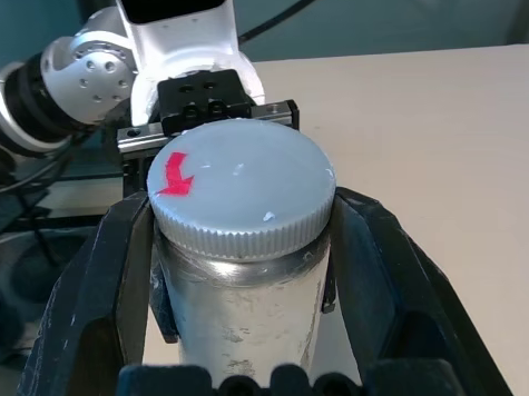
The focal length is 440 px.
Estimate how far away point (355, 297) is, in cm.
10.4
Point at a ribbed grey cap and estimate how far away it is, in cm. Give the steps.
Pixel: (241, 189)
Endpoints: (148, 184), (332, 195)
Size in pixels = sqrt((332 - 148)**2 + (195 - 184)**2) = 184 px
Physical size ~ 4.9 cm
Distance = focal length * physical size / size in pixels = 440 * 4.9 / 184 = 11.7 cm
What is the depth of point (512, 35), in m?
1.659
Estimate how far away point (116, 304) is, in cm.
8.5
